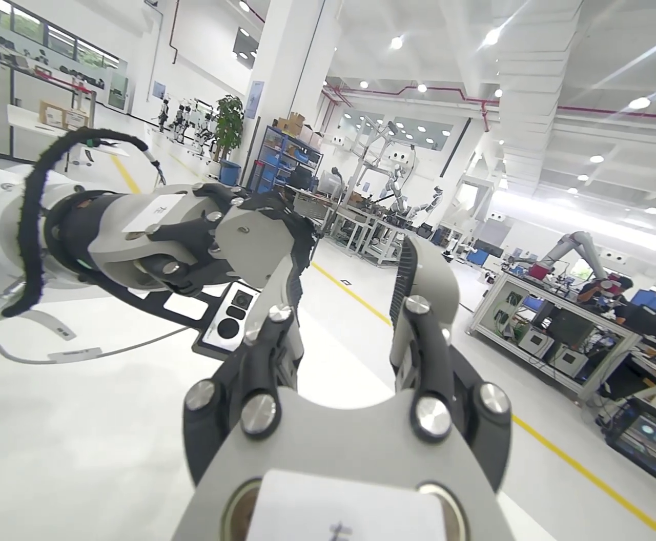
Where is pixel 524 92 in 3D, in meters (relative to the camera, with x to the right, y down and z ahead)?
(2.986, -2.711, 3.870)

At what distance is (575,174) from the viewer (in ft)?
16.713

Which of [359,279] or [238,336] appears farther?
[359,279]

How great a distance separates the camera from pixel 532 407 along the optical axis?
1.989 m

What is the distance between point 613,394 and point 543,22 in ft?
14.591

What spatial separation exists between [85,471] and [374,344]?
1.915m

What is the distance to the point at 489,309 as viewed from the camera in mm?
2909

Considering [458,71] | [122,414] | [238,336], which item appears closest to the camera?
[238,336]

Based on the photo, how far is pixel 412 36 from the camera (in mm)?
4489

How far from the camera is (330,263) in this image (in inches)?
135.61

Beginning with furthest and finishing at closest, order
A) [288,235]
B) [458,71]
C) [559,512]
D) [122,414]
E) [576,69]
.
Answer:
[458,71] → [576,69] → [559,512] → [122,414] → [288,235]

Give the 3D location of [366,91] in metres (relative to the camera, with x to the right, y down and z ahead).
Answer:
(0.540, -4.592, 6.489)

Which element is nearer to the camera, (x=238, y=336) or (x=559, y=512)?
(x=238, y=336)

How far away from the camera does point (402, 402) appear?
0.061 meters

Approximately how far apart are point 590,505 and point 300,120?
6.100 m

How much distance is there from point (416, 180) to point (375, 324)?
4514 millimetres

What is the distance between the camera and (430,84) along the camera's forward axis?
5360 millimetres

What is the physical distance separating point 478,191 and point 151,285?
6.918 metres

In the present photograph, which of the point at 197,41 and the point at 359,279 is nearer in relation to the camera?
the point at 359,279

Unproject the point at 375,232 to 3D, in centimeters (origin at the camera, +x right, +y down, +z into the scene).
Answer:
(55.1, -40.1, 457.6)

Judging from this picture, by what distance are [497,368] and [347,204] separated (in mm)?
3537

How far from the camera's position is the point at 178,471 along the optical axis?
0.964 feet

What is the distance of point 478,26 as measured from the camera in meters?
3.576
